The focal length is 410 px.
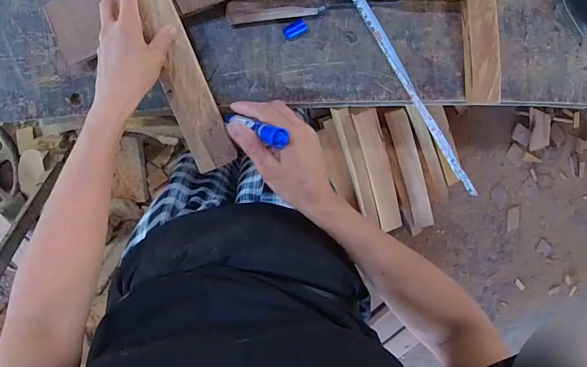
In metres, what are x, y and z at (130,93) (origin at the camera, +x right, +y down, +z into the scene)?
(-0.150, -0.084, 0.348)

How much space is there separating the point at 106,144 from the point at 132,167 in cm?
96.3

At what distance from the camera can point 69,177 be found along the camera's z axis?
304mm

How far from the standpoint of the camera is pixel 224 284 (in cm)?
32.1

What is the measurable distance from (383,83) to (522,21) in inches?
9.91

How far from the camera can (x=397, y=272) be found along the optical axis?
0.390 metres

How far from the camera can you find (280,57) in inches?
19.65

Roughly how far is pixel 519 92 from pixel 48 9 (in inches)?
26.50

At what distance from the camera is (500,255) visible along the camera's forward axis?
1.534 meters

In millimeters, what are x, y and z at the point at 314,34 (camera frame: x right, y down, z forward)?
(31, -186, 487)

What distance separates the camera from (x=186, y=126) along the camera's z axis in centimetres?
44.9

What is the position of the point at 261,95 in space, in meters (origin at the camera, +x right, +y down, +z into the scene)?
(-0.040, -0.114, 0.515)

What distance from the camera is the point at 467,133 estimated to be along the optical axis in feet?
4.327

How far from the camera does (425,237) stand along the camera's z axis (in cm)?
145.9

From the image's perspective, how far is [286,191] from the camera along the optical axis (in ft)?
1.378
